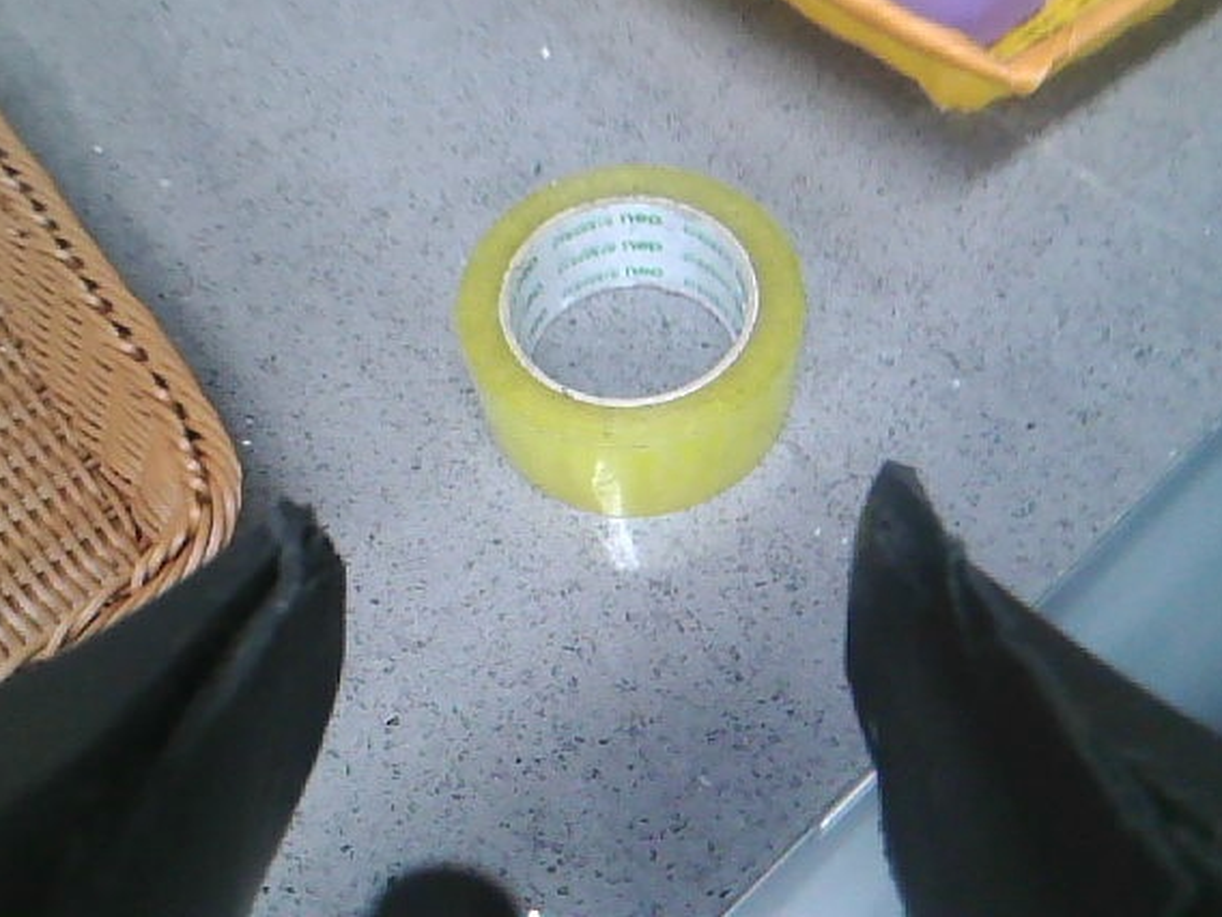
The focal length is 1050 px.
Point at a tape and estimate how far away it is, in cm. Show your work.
Location: (627, 227)
Edges: (593, 173), (688, 507)
Span in pixels = √((688 − 593)² + (507 − 173)²) = 347 px
Real span ≈ 11.7 cm
Distance = focal length × real span / span in pixels = 1050 × 11.7 / 347 = 35.4 cm
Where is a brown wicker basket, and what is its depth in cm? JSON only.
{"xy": [82, 463], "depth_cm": 34.9}
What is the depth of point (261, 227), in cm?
42.0
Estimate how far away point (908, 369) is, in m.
0.37
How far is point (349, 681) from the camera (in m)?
0.32
